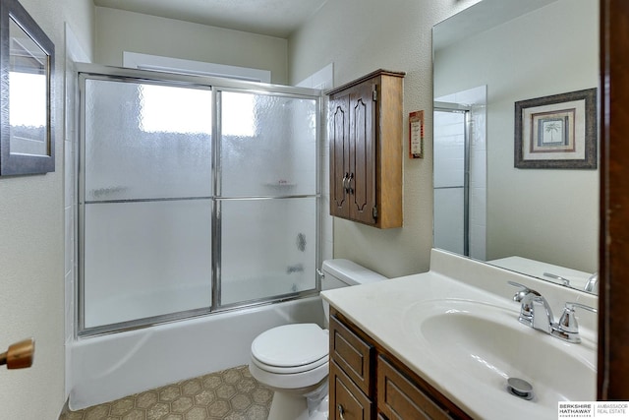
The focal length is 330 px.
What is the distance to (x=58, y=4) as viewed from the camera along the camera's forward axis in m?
1.49

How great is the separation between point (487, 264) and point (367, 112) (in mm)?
900

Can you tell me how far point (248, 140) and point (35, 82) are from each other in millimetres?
1201

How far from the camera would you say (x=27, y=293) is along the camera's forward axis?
117 cm

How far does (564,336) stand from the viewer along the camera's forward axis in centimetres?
88

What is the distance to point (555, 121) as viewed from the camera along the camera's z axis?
1.02m

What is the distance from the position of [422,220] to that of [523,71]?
2.34ft

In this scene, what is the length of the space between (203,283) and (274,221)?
64 centimetres

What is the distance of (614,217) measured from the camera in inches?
9.9

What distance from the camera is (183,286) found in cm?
215

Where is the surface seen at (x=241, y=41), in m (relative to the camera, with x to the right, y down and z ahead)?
(-0.64, -1.47, 2.88)

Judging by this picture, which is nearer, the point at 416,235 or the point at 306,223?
the point at 416,235

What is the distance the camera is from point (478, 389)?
0.70 meters

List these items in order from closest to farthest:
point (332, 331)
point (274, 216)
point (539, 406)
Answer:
point (539, 406) < point (332, 331) < point (274, 216)

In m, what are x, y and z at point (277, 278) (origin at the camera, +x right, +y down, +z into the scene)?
(-0.27, 0.51, 2.44)

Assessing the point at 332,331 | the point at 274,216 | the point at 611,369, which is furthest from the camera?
the point at 274,216

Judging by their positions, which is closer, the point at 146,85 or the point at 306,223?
the point at 146,85

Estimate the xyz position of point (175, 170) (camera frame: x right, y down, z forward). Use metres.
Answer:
(-0.87, -0.25, 2.06)

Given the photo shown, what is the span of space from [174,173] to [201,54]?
127cm

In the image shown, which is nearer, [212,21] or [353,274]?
[353,274]

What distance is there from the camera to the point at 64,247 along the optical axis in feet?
5.41

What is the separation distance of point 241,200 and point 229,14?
4.88 feet

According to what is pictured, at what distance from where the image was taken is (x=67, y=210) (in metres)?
1.68
